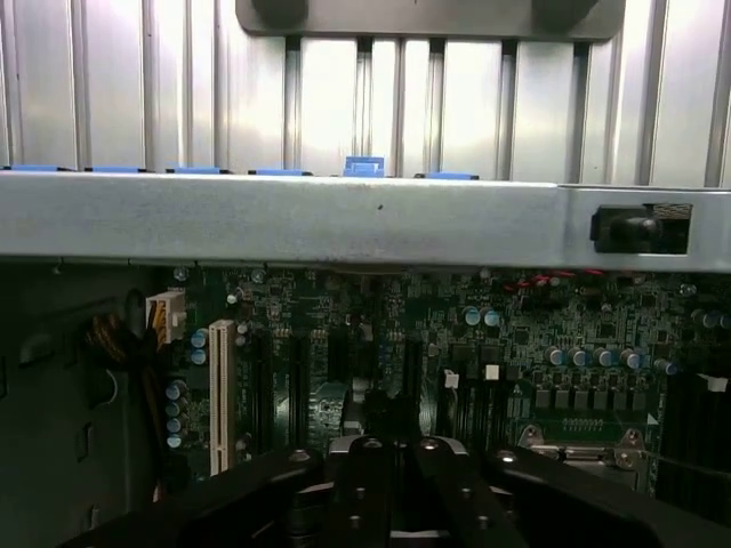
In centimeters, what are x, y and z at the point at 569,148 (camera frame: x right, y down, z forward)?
(11.4, -7.3, 24.9)

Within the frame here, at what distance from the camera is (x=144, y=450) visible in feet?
0.79

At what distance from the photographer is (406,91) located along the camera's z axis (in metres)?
0.25

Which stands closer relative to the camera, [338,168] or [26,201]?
[26,201]

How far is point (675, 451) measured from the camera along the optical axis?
24.4 centimetres

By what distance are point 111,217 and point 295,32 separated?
0.655ft

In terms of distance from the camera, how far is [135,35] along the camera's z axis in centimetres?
24.6

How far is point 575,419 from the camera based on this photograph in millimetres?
245

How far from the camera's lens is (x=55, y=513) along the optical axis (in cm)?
17.4

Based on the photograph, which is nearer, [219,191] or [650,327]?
[219,191]

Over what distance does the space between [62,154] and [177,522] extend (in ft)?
0.82

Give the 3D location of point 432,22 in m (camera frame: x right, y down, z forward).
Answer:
(0.037, -0.140, 0.242)

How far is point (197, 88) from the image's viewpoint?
9.81 inches

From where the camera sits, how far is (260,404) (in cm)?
24.6

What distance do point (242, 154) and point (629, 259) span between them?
0.701ft

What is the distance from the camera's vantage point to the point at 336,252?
8.9cm

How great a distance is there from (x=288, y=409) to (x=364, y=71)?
19.2 cm

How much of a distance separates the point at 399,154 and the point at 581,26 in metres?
0.12

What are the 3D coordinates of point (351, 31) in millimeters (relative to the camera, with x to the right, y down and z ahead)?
(-7, -136, 244)

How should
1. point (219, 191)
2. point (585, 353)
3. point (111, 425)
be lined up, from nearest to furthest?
point (219, 191)
point (111, 425)
point (585, 353)

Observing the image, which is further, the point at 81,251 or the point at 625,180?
the point at 625,180

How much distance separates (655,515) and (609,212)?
5.5 cm

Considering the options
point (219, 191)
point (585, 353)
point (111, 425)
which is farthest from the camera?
point (585, 353)
